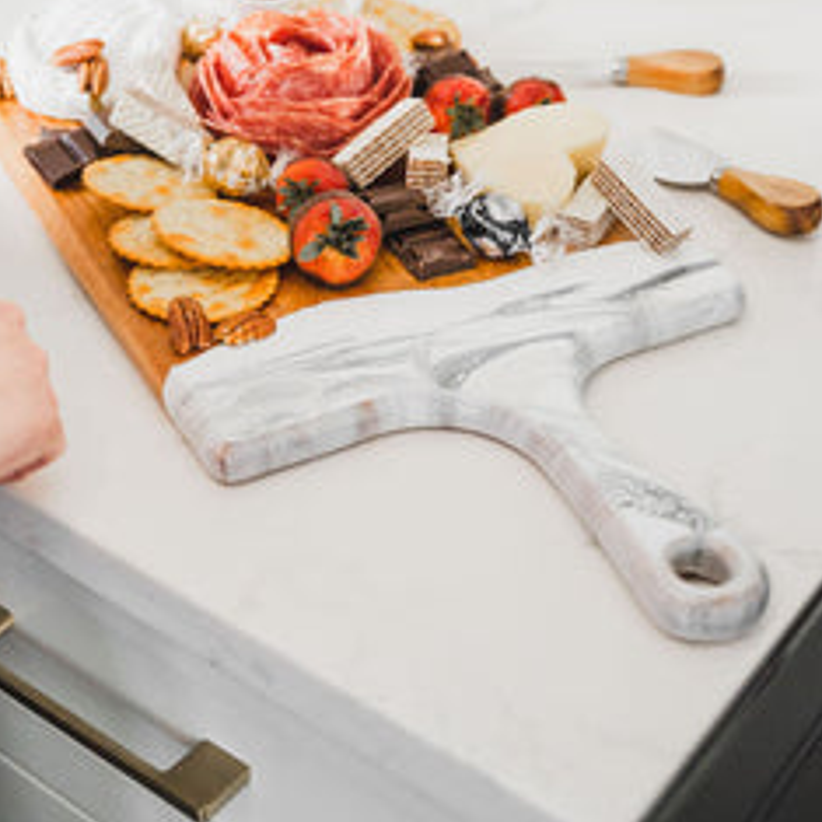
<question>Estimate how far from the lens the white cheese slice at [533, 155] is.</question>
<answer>About 95.9 cm.</answer>
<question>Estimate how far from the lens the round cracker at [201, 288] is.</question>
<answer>About 88.8 cm.</answer>
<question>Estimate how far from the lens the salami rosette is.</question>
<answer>About 97.9 cm.</answer>
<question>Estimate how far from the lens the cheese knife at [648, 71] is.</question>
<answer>About 107.5 cm.</answer>
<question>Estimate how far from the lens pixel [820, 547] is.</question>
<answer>About 80.2 cm.</answer>
